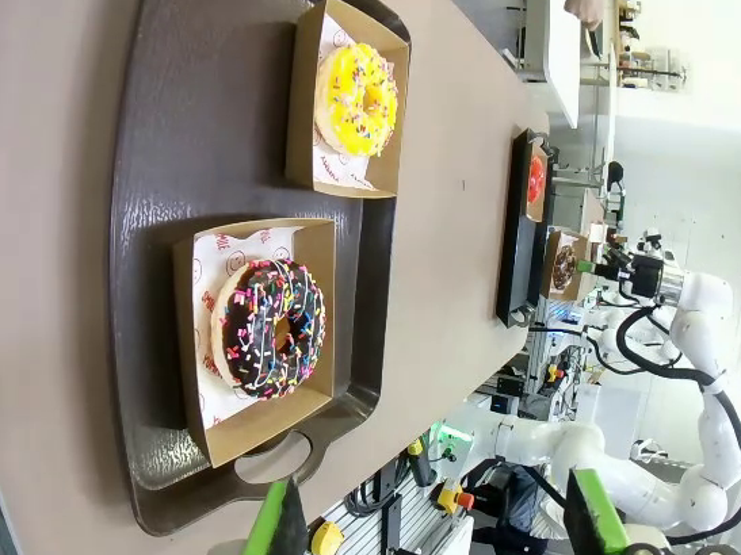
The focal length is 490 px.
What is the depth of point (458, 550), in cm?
135.3
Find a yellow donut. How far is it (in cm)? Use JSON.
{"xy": [356, 94], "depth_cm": 33.4}
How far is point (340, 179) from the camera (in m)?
0.39
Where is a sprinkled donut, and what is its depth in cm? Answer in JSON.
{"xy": [263, 360], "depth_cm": 29.2}
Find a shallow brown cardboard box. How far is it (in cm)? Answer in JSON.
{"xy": [233, 436], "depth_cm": 31.0}
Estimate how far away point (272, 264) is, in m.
0.30
